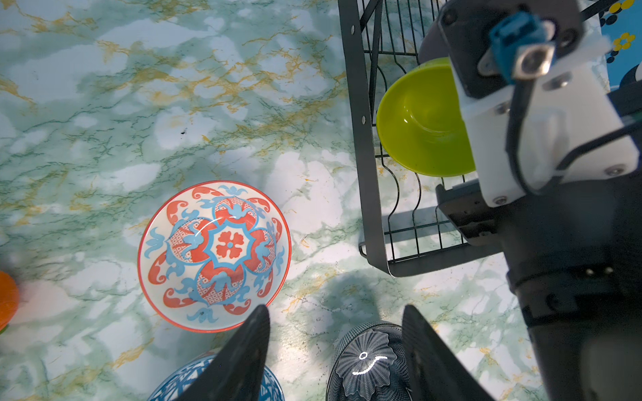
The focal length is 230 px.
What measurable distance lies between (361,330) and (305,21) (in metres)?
0.35

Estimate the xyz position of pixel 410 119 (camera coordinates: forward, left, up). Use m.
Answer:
(0.232, -0.094, 0.080)

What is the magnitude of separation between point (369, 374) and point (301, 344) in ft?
0.29

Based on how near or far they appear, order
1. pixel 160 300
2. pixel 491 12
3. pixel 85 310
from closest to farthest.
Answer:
pixel 491 12, pixel 160 300, pixel 85 310

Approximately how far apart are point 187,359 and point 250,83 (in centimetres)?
29.2

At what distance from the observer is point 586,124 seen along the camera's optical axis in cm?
7.6

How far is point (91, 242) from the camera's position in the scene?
0.769 feet

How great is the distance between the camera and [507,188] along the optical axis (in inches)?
4.23

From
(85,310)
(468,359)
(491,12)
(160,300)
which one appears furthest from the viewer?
(468,359)

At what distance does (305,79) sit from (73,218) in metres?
0.28

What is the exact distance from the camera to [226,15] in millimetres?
265

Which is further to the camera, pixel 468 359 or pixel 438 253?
pixel 468 359

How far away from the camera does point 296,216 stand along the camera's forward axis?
280 mm

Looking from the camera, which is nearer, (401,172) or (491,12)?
(491,12)

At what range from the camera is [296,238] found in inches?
11.02

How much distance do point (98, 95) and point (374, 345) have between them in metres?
0.40

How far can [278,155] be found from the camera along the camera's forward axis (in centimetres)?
27.7

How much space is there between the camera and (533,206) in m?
0.10

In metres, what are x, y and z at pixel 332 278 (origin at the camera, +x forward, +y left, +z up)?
(0.289, -0.015, -0.091)

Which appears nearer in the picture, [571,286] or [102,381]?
[571,286]

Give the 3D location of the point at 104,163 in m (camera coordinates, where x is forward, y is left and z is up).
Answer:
(0.238, 0.218, 0.035)

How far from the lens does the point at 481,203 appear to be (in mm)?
126
